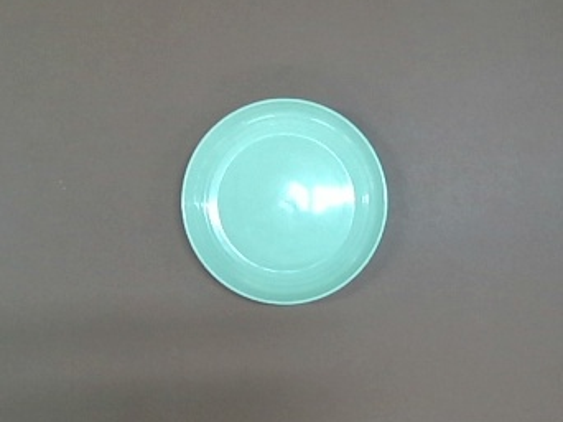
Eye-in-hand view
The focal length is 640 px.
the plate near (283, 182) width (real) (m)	0.199
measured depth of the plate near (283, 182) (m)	0.635
